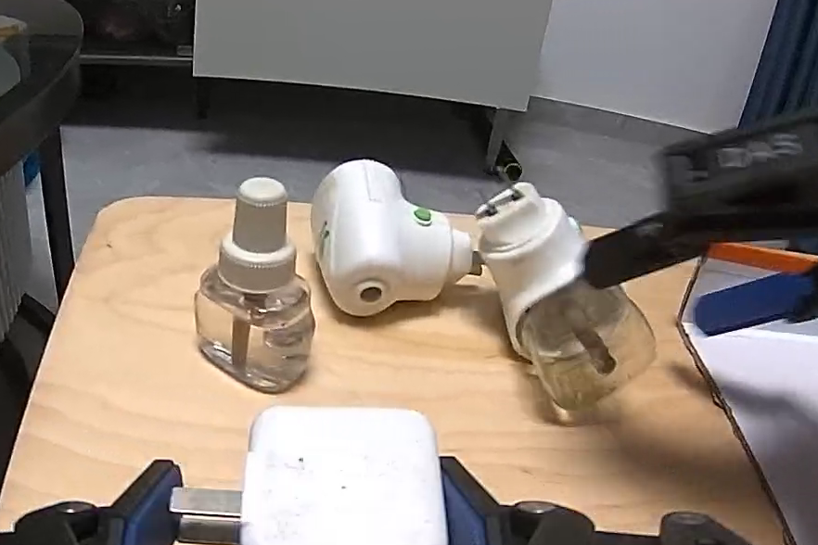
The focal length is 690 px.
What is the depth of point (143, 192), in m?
1.159
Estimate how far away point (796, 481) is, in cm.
23.9
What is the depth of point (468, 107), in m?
1.534
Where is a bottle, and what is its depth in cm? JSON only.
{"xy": [252, 305], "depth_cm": 24.5}
